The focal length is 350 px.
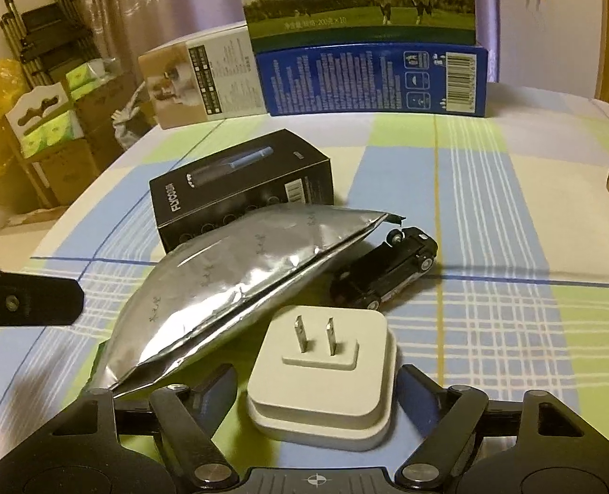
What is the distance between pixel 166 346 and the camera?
0.485 feet

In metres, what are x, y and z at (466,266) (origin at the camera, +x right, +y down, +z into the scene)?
(0.100, 0.011, 0.205)

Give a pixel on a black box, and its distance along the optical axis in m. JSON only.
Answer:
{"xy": [241, 186], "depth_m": 0.235}

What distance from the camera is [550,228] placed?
0.715 feet

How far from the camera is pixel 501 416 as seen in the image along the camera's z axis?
0.077m

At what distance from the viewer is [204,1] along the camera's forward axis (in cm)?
122.3

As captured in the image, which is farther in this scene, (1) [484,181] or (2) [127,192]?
(2) [127,192]

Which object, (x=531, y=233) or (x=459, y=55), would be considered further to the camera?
(x=459, y=55)

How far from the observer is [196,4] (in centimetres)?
123.6

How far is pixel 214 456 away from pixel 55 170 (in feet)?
4.212

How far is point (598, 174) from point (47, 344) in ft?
1.716

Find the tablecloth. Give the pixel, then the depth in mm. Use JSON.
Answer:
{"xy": [482, 261], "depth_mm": 205}

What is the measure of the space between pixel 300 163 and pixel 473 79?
0.266 m

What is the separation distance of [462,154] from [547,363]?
22.8 centimetres

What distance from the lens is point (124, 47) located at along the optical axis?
55.83 inches

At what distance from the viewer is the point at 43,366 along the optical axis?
0.652 feet

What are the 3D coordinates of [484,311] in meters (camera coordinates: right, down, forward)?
(0.101, 0.034, 0.178)

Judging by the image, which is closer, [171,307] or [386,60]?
[171,307]

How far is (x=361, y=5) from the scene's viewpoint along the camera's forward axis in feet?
1.102
